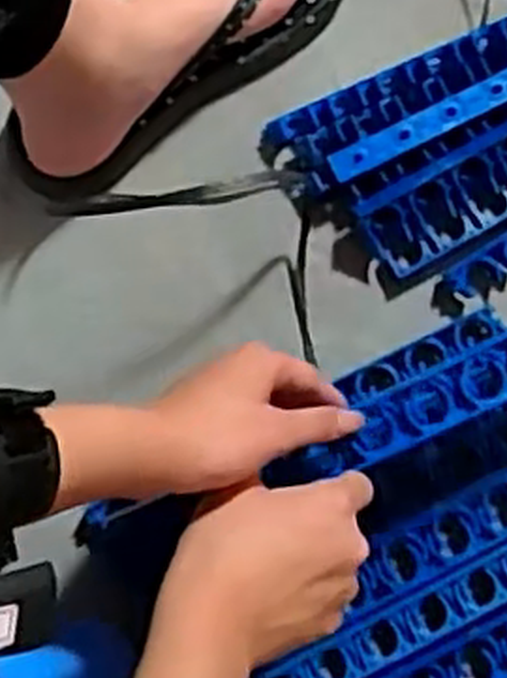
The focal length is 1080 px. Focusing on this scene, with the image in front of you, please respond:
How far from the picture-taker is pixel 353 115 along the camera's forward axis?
0.638m

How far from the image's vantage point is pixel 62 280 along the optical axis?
64.2 cm

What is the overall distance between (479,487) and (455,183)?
173 millimetres

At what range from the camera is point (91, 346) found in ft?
2.094

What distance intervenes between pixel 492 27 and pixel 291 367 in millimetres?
268

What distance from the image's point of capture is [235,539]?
1.548 feet

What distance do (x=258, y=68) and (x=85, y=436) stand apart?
0.311 m

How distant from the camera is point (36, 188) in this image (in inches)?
25.32

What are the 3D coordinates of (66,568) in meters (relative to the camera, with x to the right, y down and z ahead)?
(-0.103, 0.125, 0.612)

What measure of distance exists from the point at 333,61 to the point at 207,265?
15.6 cm

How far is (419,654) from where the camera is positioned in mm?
596

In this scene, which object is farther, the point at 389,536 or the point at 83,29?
the point at 389,536

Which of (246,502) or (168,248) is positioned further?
(168,248)

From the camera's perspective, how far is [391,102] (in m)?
0.638

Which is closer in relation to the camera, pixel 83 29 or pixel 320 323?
pixel 83 29

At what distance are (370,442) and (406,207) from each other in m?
0.148

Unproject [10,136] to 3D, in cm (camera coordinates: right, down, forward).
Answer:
(-14.7, -12.2, 64.2)

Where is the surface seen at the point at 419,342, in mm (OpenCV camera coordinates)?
(95, 2, 619)

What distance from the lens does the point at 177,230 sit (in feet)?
2.109

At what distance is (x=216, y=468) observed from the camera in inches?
18.30

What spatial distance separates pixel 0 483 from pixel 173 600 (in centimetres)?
10.0
